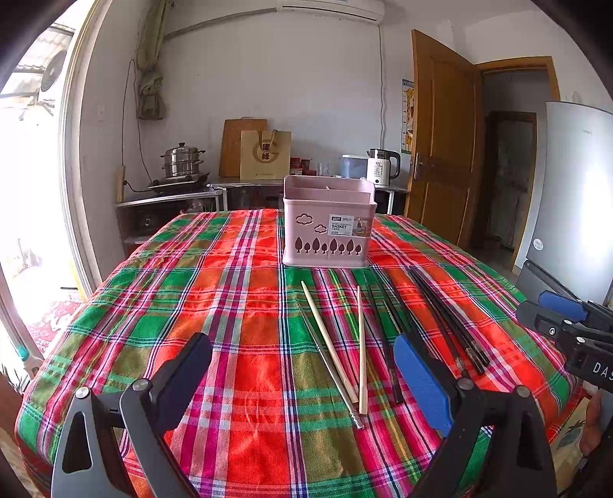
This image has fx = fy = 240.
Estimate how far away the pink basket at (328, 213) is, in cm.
37.8
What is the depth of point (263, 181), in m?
1.29
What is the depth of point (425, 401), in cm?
6.8
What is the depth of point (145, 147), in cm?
131.2
